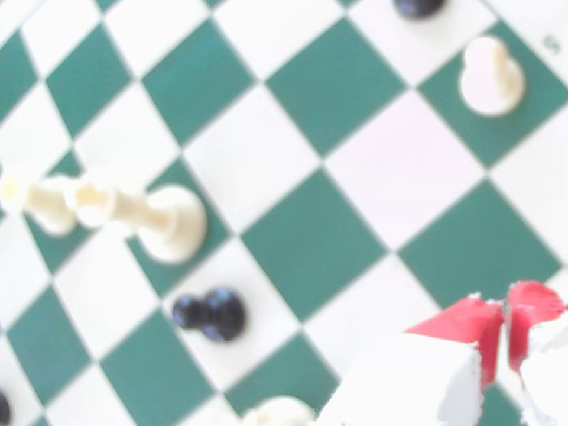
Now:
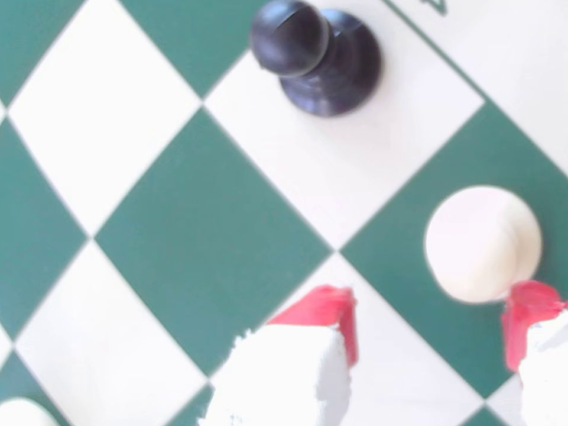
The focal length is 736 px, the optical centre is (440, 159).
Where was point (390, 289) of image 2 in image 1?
[441, 107]
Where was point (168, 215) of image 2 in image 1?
[318, 68]
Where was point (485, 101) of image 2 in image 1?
[498, 20]
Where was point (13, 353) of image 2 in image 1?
[180, 157]
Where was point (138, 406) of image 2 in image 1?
[270, 182]
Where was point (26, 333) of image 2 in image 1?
[196, 142]
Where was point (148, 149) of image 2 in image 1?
[311, 35]
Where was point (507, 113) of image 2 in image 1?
[510, 27]
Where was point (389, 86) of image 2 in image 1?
[450, 10]
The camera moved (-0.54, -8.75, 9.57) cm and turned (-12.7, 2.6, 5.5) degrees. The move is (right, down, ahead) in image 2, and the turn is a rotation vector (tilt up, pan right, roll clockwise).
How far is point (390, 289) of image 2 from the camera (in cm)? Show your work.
Same point in image 1: (441, 107)
Lens distortion: small
Corrected for the turn = (441, 107) rotated by (12.7, -2.6, -5.5) degrees = (394, -61)
Parallax in y = -61 - 289 = -350 px
Pixels from centre = -61 - 159 = -220 px
Depth = (focal length × move down - pixels from centre × move ahead) / parallax = (736 × (-8.75) - (-220) × 9.57) / (-350) = (-6440 - (-2105.4)) / (-350) = -4334.6 / (-350) = 12.4 cm
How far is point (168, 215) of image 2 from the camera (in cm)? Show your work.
Same point in image 1: (318, 68)
Lens distortion: too large to triangulate
Estimated depth ≈ 12.8 cm
